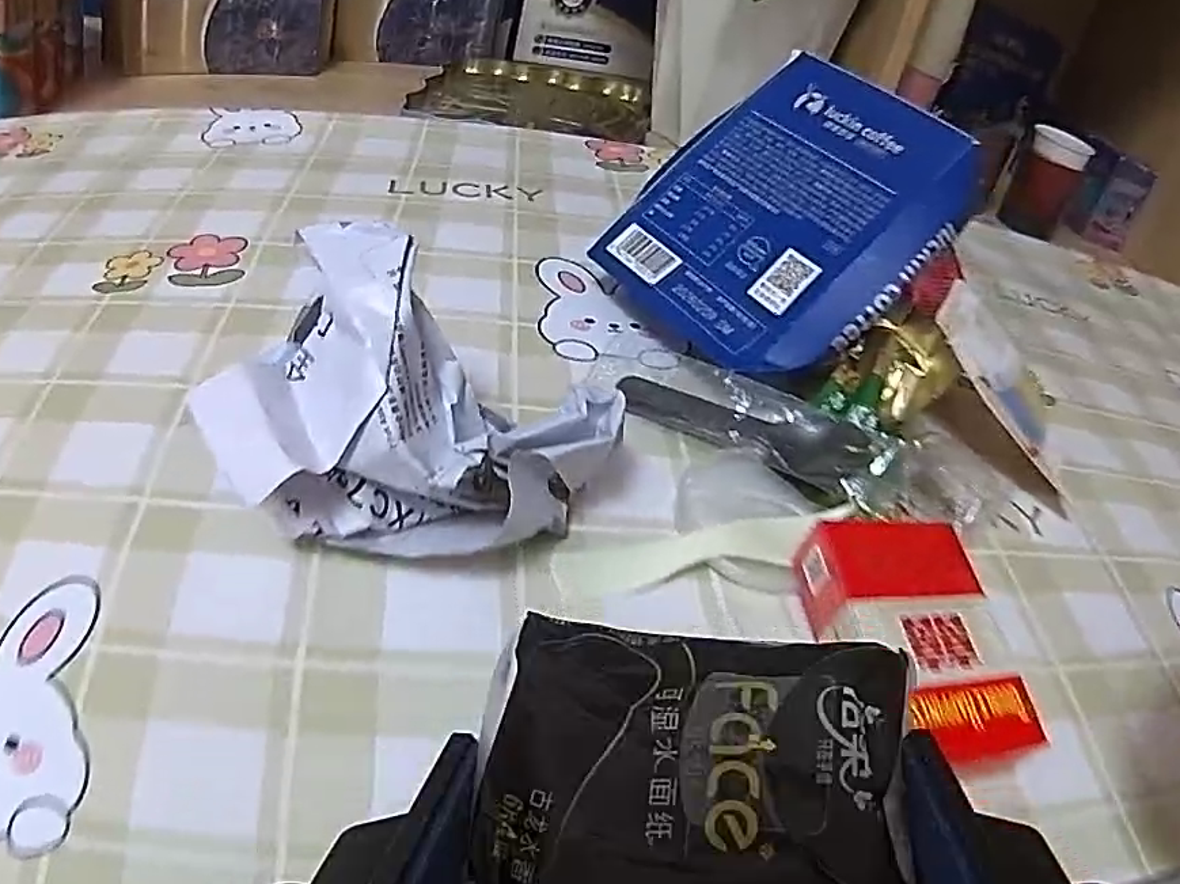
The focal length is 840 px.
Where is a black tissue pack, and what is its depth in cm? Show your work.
Pixel: (693, 782)
Opposite edges: (485, 772), (891, 807)
Span in the image = sqrt((891 - 485)^2 + (807 - 772)^2) = 408 px
True span ≈ 5.5 cm
Distance = focal length * true span / span in the image = 840 * 5.5 / 408 = 11.3 cm
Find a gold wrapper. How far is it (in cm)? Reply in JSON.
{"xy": [896, 368], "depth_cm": 32.8}
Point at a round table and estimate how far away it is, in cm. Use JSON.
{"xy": [14, 443], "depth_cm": 23.6}
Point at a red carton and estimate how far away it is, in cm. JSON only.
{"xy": [896, 579], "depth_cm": 26.0}
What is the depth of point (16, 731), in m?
0.171
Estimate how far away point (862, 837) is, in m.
0.103
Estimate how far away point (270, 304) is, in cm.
33.2
